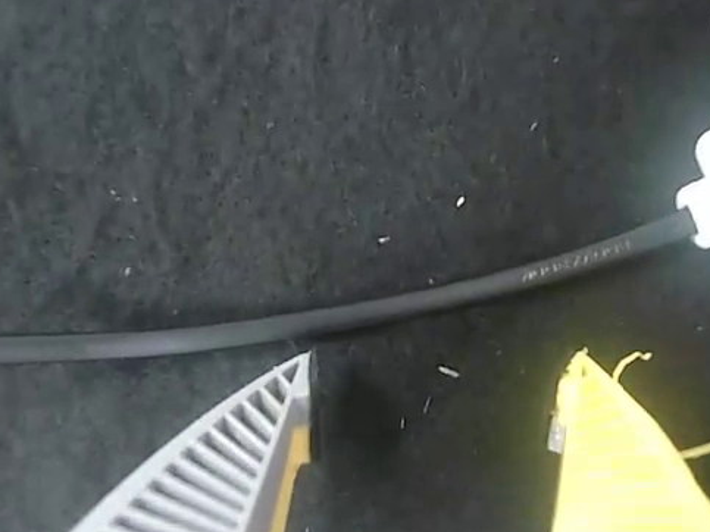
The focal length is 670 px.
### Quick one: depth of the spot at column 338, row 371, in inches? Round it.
roughly 5 inches

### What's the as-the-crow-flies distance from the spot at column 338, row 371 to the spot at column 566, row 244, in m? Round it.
roughly 0.05 meters

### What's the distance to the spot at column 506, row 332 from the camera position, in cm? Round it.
roughly 13 centimeters

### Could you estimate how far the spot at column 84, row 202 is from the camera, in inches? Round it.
roughly 5 inches

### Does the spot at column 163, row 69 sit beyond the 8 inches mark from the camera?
nope

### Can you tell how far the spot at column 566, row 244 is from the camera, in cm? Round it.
roughly 13 centimeters

